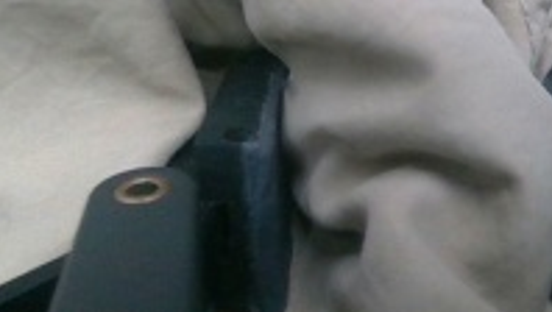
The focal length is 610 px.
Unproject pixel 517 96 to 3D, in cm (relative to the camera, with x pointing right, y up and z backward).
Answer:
(3.0, 0.7, -7.2)

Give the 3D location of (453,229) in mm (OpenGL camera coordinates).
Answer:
(22, -9, -73)

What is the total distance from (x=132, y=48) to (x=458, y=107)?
5.6 cm

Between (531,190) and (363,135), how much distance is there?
0.022 meters

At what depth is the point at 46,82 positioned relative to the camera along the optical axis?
4.17 inches

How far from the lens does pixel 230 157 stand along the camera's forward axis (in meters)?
0.077

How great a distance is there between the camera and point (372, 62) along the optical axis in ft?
0.248

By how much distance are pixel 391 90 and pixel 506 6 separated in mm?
26

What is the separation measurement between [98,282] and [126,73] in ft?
0.158

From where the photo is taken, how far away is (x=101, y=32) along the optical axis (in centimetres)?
10.3

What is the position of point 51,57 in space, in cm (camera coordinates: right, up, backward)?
(-3.6, 1.6, -10.6)

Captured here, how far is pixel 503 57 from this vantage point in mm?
74

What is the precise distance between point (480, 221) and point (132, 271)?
4.1 centimetres

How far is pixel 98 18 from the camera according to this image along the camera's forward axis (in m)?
0.102

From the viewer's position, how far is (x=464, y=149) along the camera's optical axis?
0.071m

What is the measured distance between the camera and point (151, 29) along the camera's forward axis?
10.1cm

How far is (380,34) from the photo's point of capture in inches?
2.90
